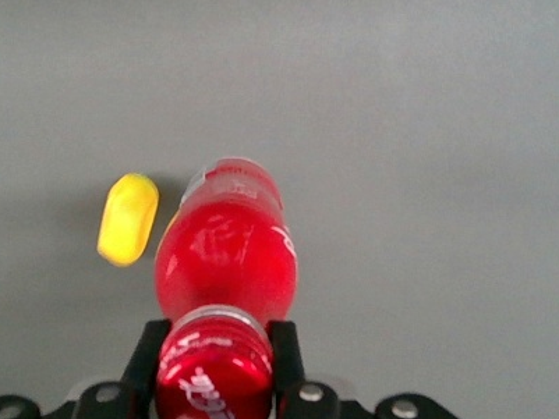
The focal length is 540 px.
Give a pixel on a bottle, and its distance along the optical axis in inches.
(220, 258), 6 inches

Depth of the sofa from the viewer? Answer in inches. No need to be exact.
Sofa not visible.

